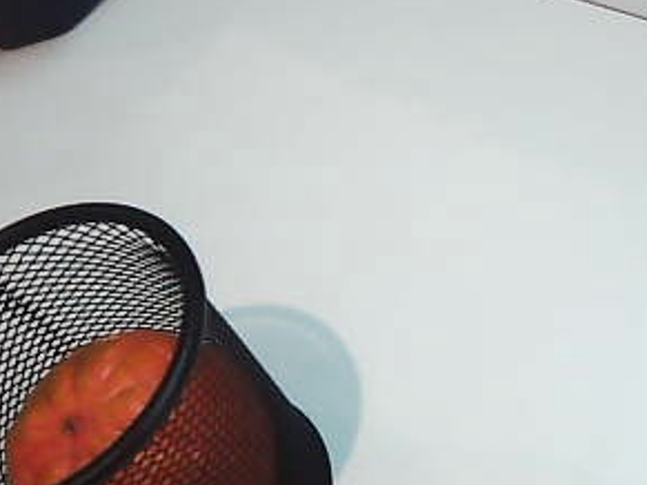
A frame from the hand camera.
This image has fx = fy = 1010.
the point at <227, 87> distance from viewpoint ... 451 millimeters
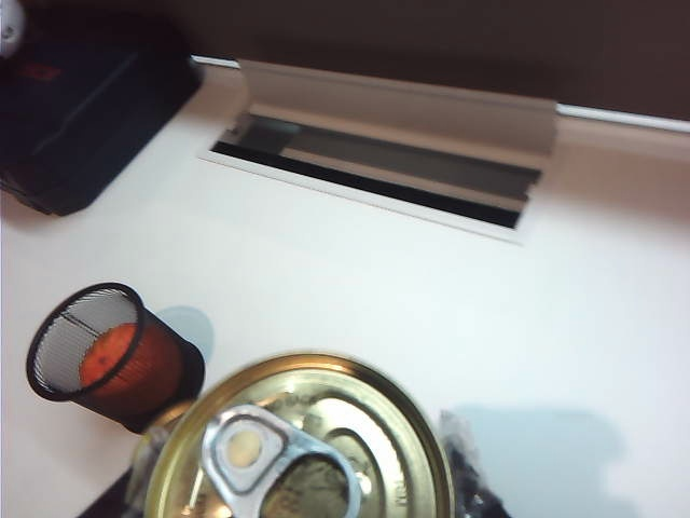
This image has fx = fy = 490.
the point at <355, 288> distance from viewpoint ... 433 millimeters
